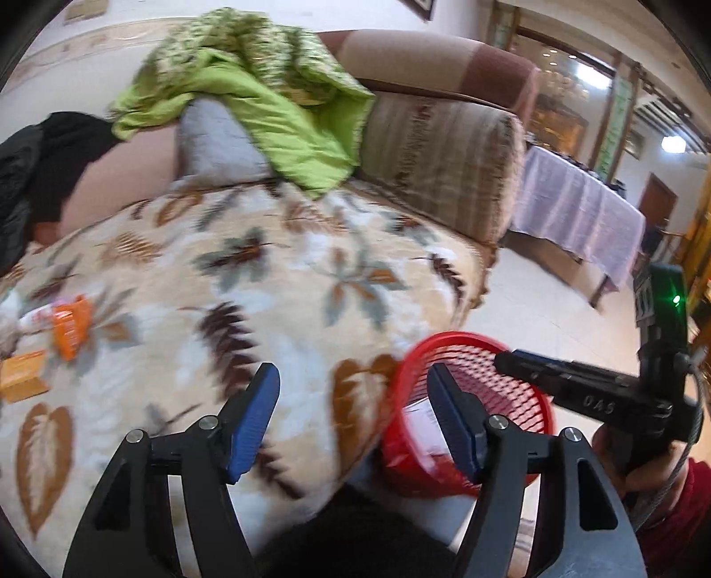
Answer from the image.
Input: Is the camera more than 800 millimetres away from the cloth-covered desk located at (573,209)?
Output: yes
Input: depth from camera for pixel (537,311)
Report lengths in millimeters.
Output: roughly 1179 millimetres
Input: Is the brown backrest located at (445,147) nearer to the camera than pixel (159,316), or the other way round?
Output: pixel (159,316)
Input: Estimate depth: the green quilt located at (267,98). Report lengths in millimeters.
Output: roughly 548 millimetres
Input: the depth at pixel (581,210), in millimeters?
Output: roughly 1214 millimetres
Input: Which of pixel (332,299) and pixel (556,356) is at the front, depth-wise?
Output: pixel (332,299)
